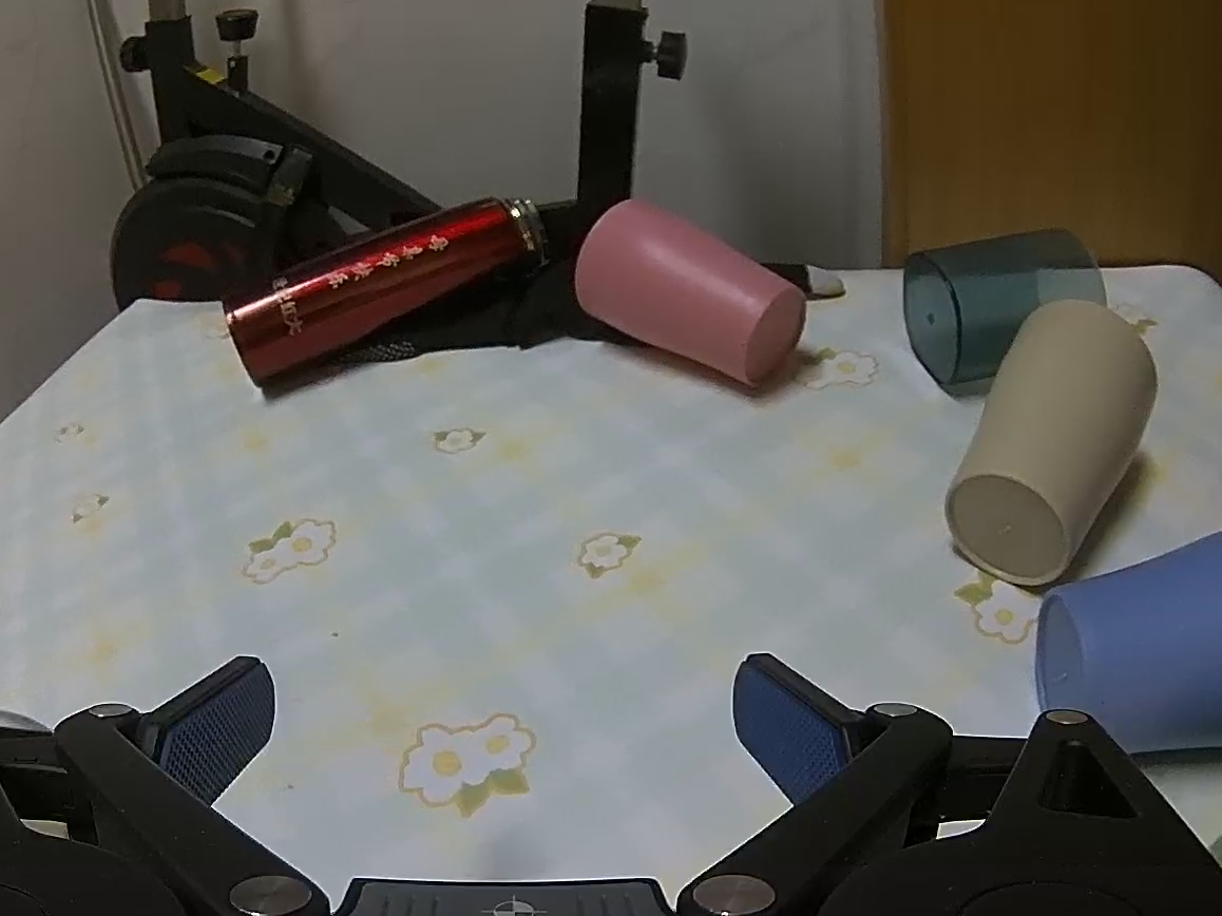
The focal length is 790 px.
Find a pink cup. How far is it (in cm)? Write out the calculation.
Position in the image: (688, 306)
Edges: (586, 240), (793, 350)
Size in pixels = √((793 − 586)² + (350 − 240)²) = 234 px
True size ≈ 11.8 cm
Distance from the camera = focal length × true size / size in pixels = 790 × 11.8 / 234 = 39.8 cm
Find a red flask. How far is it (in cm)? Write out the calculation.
Position in the image: (383, 286)
Edges: (237, 348), (533, 208)
Size in pixels = √((533 − 237)² + (348 − 208)²) = 327 px
True size ≈ 19.9 cm
Distance from the camera = focal length × true size / size in pixels = 790 × 19.9 / 327 = 48.1 cm
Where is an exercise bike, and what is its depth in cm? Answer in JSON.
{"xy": [303, 144], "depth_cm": 90.0}
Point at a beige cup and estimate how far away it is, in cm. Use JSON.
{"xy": [1051, 438], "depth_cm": 22.5}
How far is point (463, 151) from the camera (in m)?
1.125
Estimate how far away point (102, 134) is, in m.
1.132
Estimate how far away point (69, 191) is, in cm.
108.6
